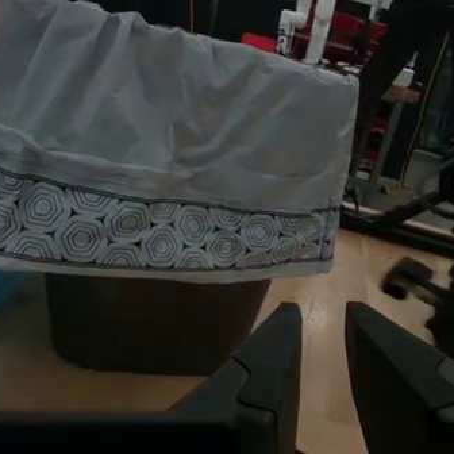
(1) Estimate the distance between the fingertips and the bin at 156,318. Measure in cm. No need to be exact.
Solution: 22 cm away.
